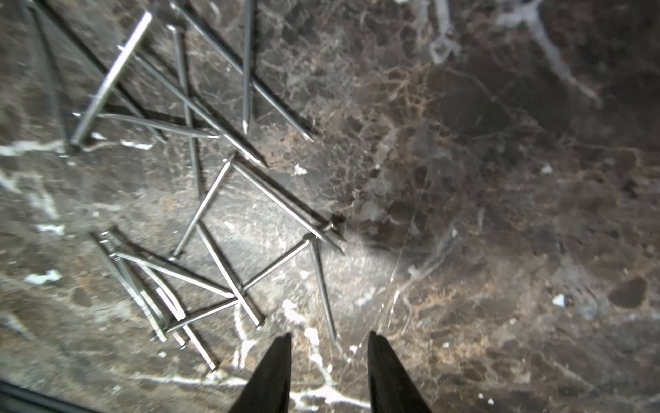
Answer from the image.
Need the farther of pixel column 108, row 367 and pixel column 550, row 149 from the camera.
pixel column 108, row 367
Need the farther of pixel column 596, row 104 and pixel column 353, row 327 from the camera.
pixel column 353, row 327
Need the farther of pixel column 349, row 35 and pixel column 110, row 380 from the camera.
pixel column 110, row 380
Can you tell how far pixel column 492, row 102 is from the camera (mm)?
95
